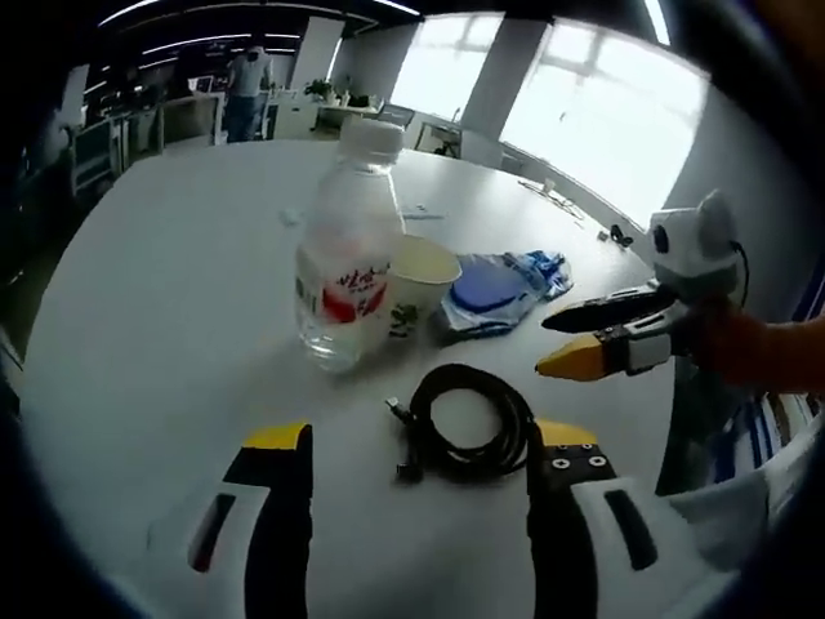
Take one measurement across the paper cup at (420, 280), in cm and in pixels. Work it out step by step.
Real size ≈ 8.9 cm
Endpoints: (394, 337), (437, 244)
Size in the image = √((437 − 394)² + (337 − 244)²) = 102 px
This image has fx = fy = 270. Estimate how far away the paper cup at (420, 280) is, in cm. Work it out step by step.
Distance from the camera = focal length × real size ÷ size in the image = 270 × 8.9 ÷ 102 = 23.6 cm
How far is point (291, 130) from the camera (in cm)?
220.1
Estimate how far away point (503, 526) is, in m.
0.14
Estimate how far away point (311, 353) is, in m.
0.19
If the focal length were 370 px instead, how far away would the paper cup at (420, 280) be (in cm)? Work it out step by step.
Distance from the camera = focal length × real size ÷ size in the image = 370 × 8.9 ÷ 102 = 32.3 cm
